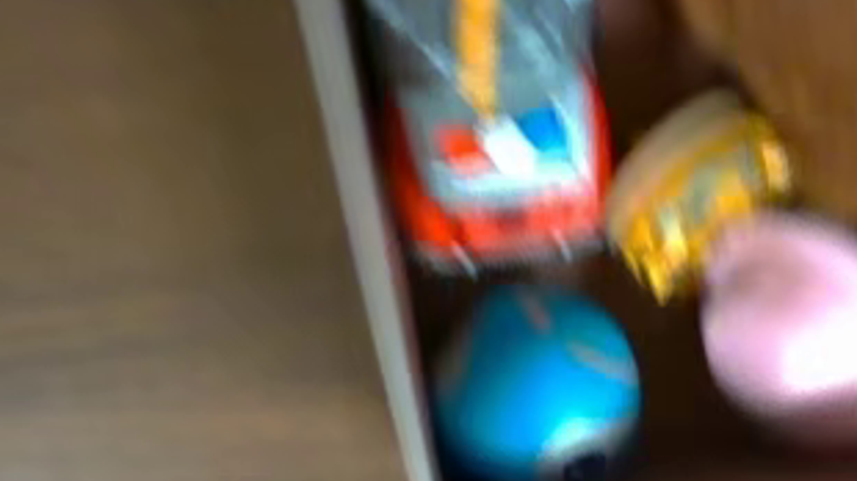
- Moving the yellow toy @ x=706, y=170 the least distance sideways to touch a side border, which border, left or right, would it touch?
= right
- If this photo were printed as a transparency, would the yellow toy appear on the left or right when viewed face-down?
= left
